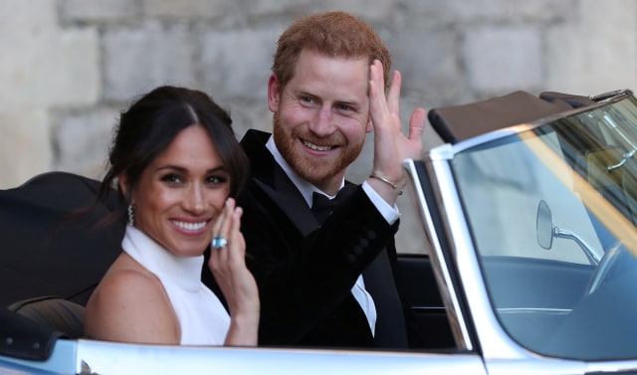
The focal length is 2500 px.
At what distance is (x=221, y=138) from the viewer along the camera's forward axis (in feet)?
18.5

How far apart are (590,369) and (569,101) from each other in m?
1.39

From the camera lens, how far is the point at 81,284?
22.1ft

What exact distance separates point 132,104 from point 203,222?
472 mm

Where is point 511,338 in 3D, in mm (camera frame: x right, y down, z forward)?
(362, 285, 4707)

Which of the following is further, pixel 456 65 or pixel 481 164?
pixel 456 65

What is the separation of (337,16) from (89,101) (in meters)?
5.50

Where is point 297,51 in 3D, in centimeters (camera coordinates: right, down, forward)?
(-6, -37, 673)

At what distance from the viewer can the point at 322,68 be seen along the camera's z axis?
661 cm

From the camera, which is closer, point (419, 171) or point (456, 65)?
point (419, 171)

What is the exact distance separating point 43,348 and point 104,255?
2130mm

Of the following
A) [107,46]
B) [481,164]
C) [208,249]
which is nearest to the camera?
[481,164]

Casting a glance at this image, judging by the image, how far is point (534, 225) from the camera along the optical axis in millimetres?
5527

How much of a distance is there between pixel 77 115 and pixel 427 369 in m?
7.85

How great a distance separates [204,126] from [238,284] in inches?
16.1

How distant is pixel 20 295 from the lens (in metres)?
6.43

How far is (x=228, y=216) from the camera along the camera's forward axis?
543 cm

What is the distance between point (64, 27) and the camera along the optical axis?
12.2 meters

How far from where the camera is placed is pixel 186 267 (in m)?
5.61

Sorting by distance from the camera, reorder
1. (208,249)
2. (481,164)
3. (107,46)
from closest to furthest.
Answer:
(481,164)
(208,249)
(107,46)

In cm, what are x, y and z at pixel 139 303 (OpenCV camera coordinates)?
(-37, 24, 518)

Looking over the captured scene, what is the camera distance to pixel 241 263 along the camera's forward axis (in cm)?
541
